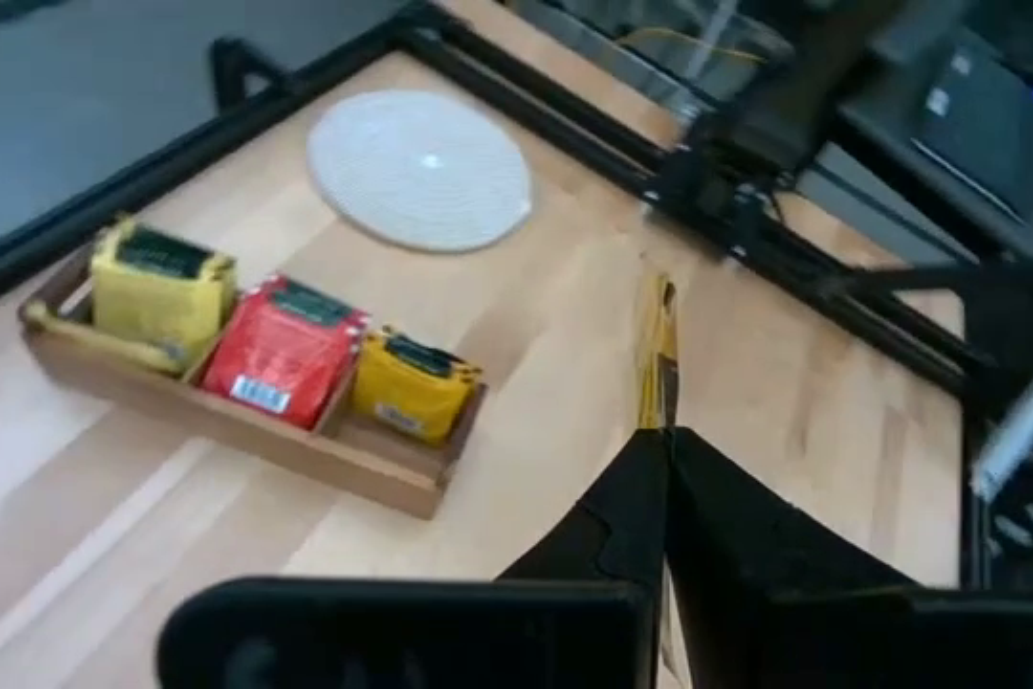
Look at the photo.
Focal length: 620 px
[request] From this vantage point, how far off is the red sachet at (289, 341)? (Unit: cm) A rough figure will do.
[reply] 37 cm
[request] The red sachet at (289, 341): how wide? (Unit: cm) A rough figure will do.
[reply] 7 cm
